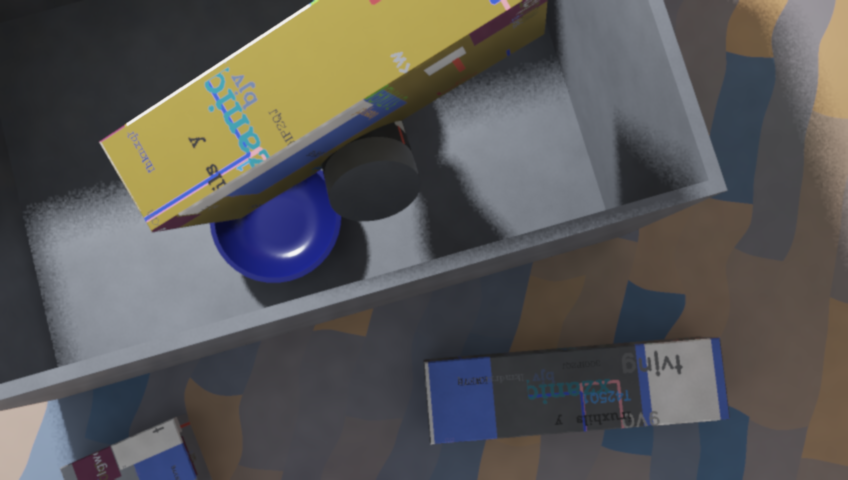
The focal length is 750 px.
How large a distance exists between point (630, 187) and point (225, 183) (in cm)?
23.9

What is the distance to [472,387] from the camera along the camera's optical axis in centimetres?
44.3

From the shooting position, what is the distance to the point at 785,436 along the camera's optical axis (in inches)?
18.75

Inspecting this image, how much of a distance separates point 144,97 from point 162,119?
229 millimetres

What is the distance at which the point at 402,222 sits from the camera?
48.8 centimetres

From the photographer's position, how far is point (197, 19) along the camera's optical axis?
0.504 meters

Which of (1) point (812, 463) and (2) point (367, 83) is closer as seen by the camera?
(2) point (367, 83)

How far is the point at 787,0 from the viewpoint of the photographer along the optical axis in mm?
508

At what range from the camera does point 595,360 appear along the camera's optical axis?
44.4cm

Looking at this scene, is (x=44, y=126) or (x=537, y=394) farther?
(x=44, y=126)

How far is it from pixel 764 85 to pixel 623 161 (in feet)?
0.490

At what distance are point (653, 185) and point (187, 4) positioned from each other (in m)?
0.329

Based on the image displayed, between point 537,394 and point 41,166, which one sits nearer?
point 537,394

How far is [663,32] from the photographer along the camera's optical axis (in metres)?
0.329

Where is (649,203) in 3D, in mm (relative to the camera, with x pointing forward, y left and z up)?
(321, -97, 16)

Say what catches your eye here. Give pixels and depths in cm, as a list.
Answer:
- bowl [281, 234]: 48.3 cm

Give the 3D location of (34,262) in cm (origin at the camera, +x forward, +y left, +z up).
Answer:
(48.5, 25.3, -1.5)

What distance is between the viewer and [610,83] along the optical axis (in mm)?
411
